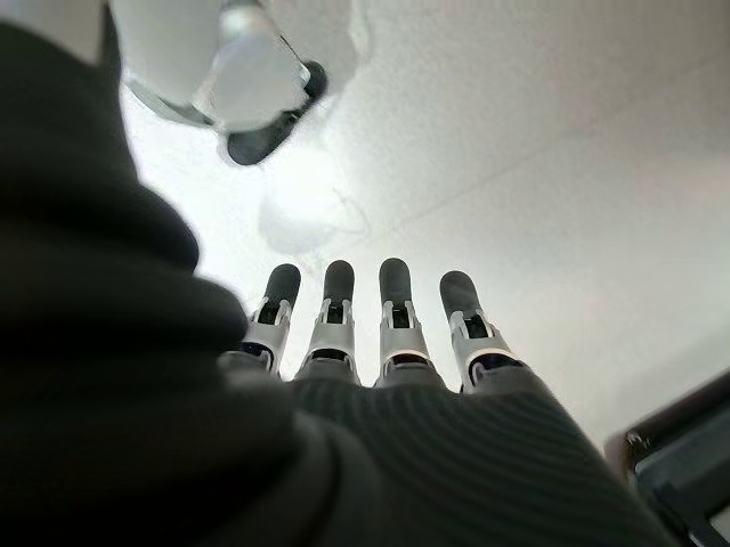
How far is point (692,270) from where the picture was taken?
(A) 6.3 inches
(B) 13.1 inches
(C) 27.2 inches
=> (C)
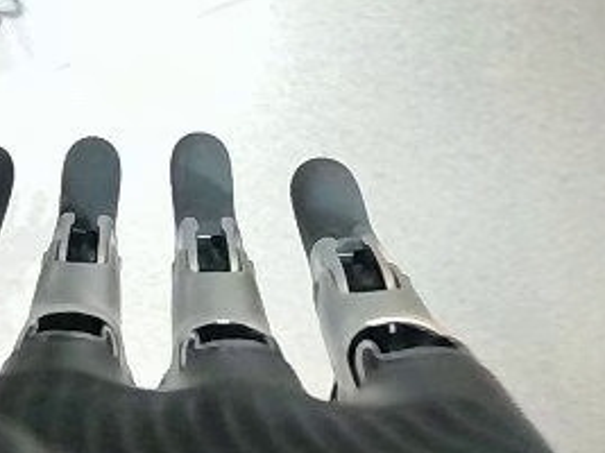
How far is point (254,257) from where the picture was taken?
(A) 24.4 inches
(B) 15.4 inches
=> (A)
